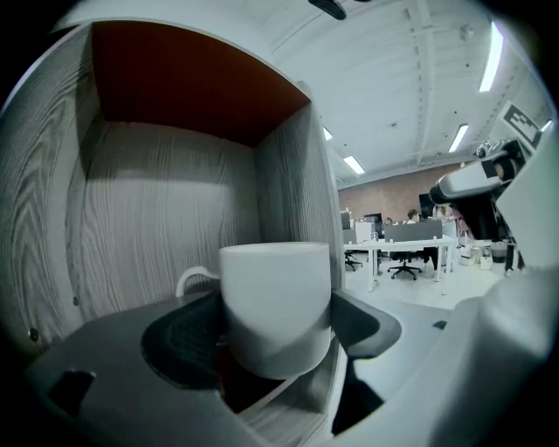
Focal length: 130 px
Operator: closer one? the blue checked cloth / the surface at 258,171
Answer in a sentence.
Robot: I don't see the blue checked cloth anywhere in the frame.
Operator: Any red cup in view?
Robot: no
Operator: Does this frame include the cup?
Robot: yes
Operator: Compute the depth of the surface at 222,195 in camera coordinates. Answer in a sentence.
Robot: I'd estimate 17.8 cm.
